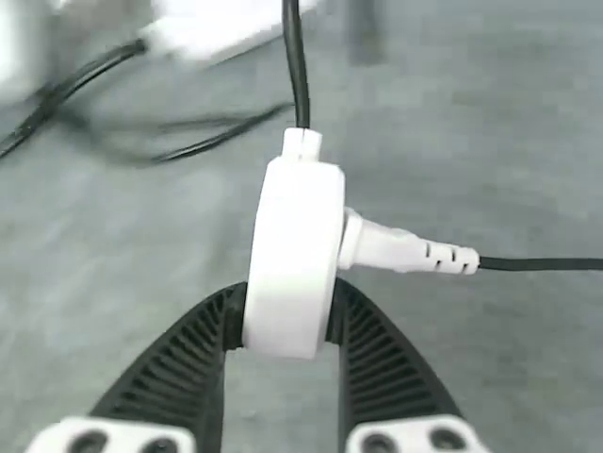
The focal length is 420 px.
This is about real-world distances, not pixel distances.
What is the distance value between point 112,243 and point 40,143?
0.165 ft

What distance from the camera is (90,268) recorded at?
0.170 metres

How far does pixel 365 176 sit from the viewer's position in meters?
0.172

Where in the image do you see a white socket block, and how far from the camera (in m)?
(286, 260), 0.110 m

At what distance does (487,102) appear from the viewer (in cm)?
17.4

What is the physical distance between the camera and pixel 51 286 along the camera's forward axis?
17.0 cm

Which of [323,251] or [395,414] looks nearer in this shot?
[395,414]

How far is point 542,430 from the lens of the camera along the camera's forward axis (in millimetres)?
166

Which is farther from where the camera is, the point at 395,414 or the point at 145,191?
the point at 145,191

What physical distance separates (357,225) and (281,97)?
8.3 centimetres

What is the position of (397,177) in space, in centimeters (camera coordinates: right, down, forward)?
(3.5, -2.0, 17.2)

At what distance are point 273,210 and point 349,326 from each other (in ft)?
0.114

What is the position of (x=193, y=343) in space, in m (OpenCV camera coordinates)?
(-0.027, 0.027, 0.098)

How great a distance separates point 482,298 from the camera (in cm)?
16.9

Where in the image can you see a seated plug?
(404, 250)

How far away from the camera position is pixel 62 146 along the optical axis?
0.568 feet

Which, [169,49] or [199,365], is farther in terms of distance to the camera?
[169,49]

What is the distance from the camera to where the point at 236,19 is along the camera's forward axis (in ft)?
0.510

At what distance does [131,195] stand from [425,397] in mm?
137

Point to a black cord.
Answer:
[296, 66]
